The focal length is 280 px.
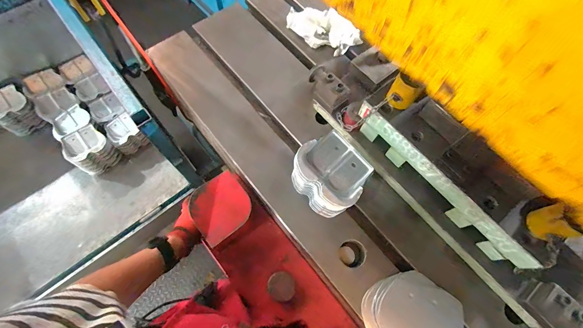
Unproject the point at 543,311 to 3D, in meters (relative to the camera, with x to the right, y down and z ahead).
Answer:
(0.404, 0.237, 0.453)

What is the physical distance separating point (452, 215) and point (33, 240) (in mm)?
1185

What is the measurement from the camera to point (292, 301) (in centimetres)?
59.3

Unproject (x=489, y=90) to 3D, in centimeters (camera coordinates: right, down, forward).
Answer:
(9.1, -3.3, 12.9)

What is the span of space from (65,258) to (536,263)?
1.164 m

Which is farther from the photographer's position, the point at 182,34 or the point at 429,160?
the point at 182,34

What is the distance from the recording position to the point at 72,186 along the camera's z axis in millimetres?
995

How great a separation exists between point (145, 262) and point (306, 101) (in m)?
0.470

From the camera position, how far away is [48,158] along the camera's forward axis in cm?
105.4

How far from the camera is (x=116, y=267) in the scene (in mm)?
447

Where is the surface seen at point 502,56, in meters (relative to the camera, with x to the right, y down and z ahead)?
(0.086, -0.044, 0.115)

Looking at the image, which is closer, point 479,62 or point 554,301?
point 479,62

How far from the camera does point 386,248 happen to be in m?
0.573

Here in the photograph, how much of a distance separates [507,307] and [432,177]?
0.282 m

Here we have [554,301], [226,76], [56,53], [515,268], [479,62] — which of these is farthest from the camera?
[56,53]

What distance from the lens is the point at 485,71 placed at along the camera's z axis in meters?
0.125

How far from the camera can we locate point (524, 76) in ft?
0.374

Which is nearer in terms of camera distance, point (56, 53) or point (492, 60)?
point (492, 60)

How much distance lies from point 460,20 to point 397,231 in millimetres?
511

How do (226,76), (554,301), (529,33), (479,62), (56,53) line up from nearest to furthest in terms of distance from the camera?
(529,33) → (479,62) → (554,301) → (226,76) → (56,53)

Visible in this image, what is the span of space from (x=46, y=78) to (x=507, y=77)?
4.178 ft

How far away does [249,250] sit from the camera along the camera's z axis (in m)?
0.628

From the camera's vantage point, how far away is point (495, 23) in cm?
11.1
